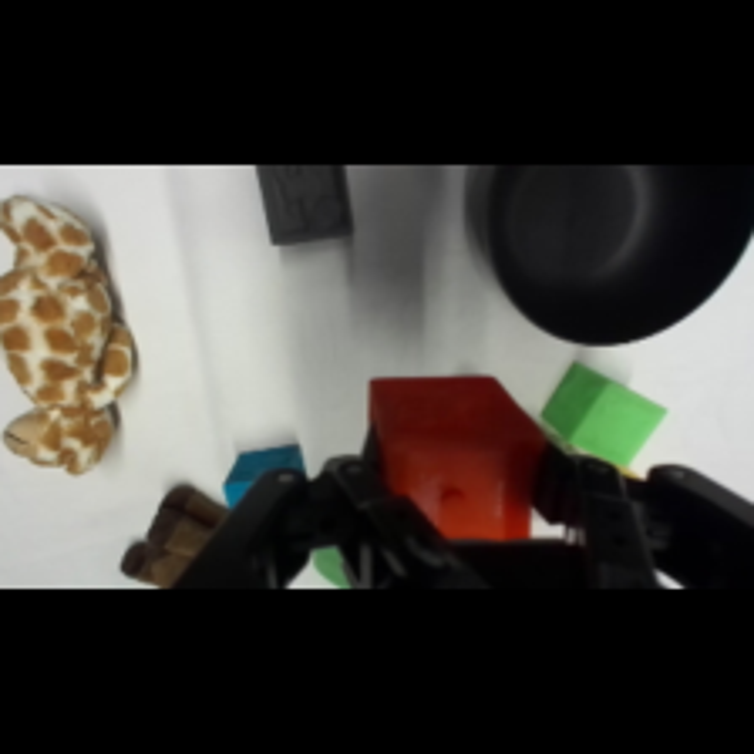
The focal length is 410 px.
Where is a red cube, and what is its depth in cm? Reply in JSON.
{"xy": [456, 456], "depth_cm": 12.6}
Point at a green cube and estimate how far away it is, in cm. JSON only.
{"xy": [604, 412], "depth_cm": 31.0}
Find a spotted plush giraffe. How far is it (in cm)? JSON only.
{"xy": [58, 328], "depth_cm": 26.3}
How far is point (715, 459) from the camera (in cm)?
38.5
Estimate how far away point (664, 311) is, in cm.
28.7
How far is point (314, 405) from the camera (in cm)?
35.2
